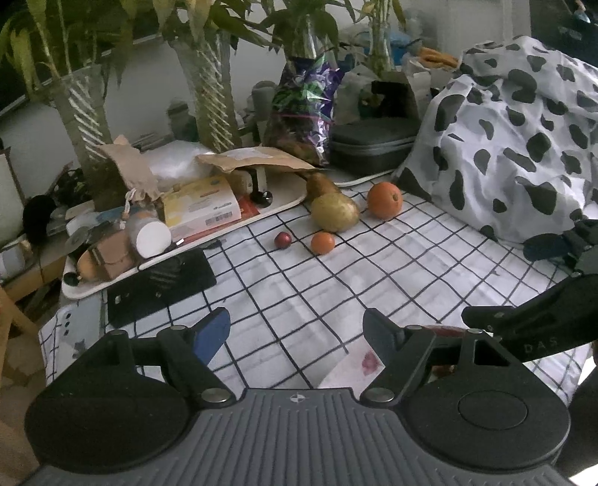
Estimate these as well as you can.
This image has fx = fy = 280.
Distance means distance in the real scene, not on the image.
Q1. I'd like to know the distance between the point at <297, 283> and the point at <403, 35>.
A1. Estimated: 117.6 cm.

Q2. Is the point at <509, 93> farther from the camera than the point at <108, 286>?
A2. yes

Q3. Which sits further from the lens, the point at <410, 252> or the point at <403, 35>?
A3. The point at <403, 35> is the farther one.

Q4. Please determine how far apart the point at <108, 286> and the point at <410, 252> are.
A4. About 39.3 cm.

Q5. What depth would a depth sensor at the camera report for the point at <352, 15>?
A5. Somewhere near 39.9 cm.

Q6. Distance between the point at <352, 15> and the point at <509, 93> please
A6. approx 37.8 cm

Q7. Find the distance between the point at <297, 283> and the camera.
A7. 30.5 cm.

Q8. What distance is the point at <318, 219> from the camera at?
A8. Maybe 34.8 cm.

